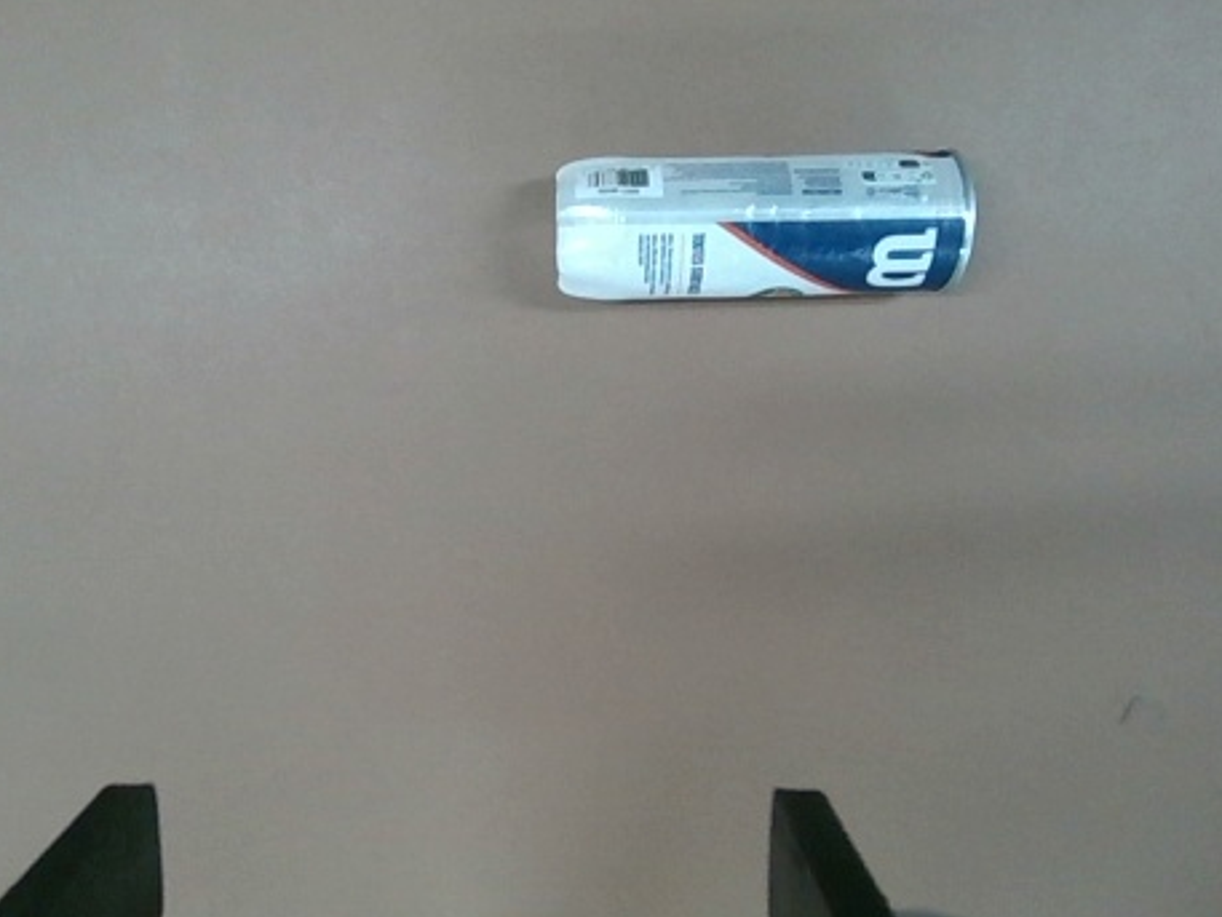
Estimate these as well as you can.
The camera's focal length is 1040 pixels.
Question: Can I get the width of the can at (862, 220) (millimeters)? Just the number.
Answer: 73

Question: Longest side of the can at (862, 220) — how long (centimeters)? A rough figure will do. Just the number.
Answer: 21

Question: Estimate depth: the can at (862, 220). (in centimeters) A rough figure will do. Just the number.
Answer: 52

